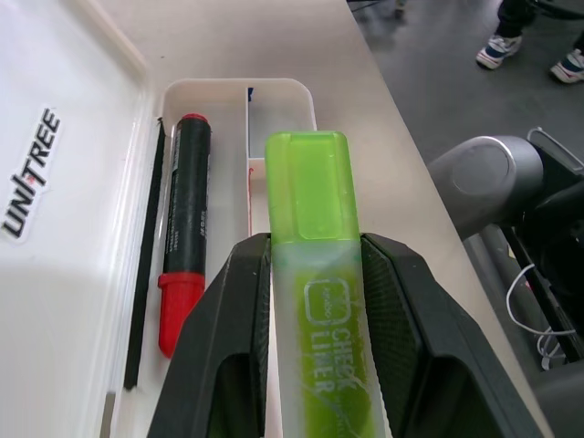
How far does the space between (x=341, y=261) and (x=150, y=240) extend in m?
0.120

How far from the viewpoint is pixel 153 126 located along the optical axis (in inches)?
8.19

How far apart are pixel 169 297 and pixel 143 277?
0.067 feet

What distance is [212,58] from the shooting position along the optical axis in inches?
10.46

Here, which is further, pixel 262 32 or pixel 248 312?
pixel 262 32

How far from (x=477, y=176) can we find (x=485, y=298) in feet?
0.632

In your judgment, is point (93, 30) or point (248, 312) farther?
point (93, 30)

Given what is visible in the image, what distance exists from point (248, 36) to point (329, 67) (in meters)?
0.073

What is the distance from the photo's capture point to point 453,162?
351mm

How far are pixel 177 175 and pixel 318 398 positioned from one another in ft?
0.454

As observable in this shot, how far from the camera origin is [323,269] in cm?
8.8

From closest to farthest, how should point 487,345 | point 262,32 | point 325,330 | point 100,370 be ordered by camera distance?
point 487,345, point 325,330, point 100,370, point 262,32

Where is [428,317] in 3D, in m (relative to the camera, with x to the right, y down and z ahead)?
(0.024, 0.017, 0.063)

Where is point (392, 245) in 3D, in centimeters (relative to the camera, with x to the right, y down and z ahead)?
(2.4, 0.6, 8.5)

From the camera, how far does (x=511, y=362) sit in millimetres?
167

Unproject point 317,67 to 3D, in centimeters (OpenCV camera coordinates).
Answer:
(1.9, -11.4, 26.7)

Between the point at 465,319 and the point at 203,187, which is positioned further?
the point at 203,187

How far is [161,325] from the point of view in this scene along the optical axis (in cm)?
15.2

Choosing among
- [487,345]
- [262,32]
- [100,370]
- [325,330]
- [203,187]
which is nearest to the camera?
[487,345]

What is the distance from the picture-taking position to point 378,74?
26.7 centimetres

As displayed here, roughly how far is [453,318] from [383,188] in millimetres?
150

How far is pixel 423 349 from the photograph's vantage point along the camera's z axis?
6.0cm

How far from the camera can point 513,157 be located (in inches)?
13.12
